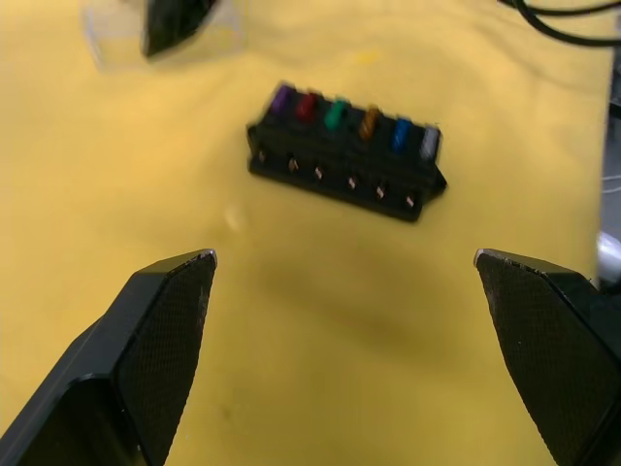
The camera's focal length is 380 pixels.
The depth at the spot at [440, 213] is 21.0 cm.
The spot at [189, 286] and the spot at [584, 160] differ in depth, and the closer of them is the spot at [189, 286].
From the lens, the spot at [305, 151] is about 20.0 cm away.
The depth at the spot at [228, 232] is 19.1 cm.
From where the picture was taken, the spot at [563, 82] is about 28.0 cm away.
The spot at [147, 34] appears at a camera distance of 23.1 cm.
The spot at [584, 160] and the spot at [189, 286] are 26.7 cm apart.
The spot at [563, 82] and the spot at [147, 34] sit about 29.2 cm from each other.
